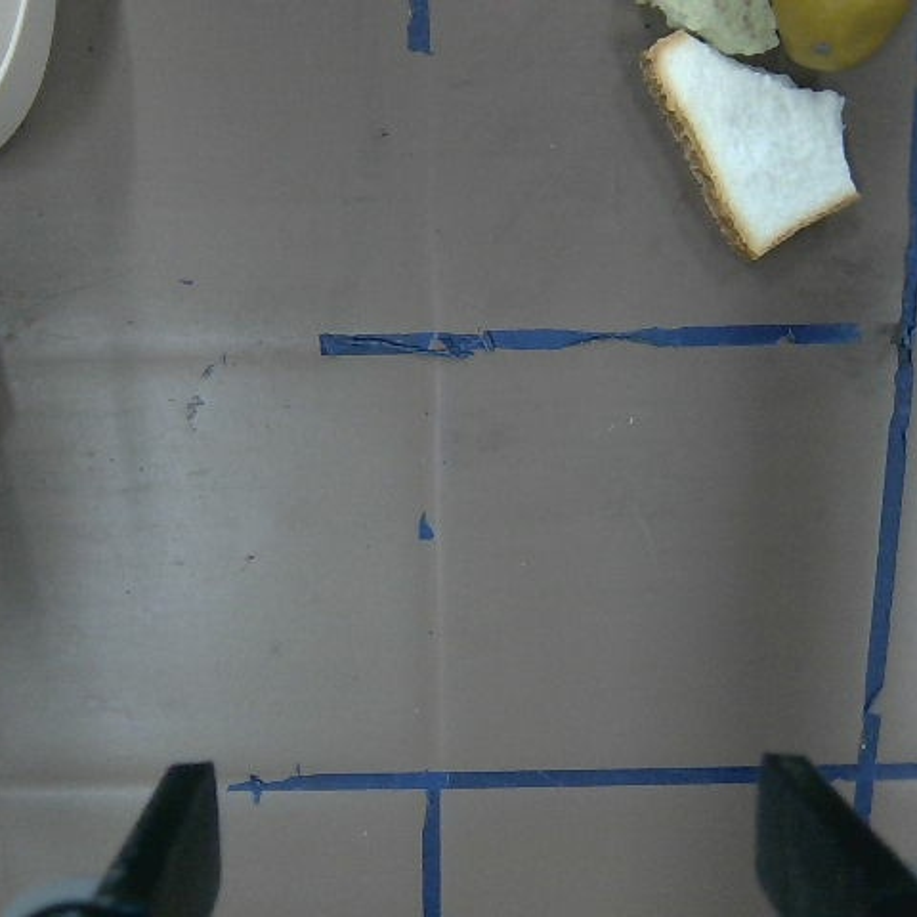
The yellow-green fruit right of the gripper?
Yes
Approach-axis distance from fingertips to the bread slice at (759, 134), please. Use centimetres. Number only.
27
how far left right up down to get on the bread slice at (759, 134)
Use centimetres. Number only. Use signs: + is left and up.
(-14, 18)
